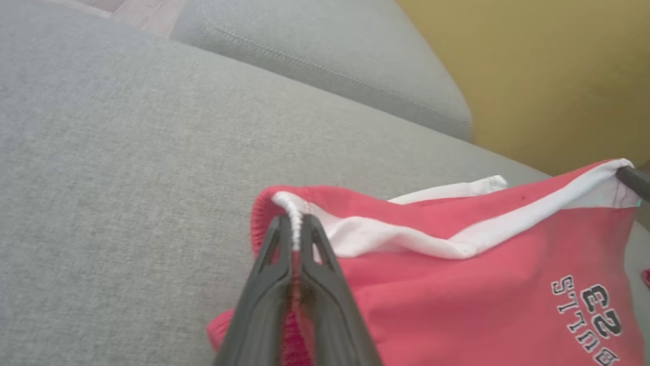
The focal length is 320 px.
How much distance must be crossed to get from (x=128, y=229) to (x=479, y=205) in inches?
8.29

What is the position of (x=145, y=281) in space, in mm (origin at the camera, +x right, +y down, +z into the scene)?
(-81, 45, 133)

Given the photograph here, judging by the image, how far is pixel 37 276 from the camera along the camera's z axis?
0.116 meters

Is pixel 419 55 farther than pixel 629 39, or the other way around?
pixel 419 55

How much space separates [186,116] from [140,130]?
3.6 centimetres

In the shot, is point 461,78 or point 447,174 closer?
point 447,174

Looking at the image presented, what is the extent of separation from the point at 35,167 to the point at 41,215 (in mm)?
31

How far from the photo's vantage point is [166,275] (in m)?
0.139

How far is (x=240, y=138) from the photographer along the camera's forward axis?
8.89 inches

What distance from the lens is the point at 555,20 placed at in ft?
1.961

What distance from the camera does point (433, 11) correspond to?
0.932 meters

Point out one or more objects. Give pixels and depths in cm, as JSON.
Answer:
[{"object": "yellow cushion", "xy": [559, 47], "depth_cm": 57.8}]

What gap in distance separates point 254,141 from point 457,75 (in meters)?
0.690

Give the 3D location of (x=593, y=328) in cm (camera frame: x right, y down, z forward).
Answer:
(17.6, 9.6, 21.2)

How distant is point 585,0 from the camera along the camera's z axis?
55.8cm

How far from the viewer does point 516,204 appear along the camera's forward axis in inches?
8.77

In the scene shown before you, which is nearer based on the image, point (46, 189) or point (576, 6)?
point (46, 189)

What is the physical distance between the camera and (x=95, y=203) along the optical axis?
0.146m
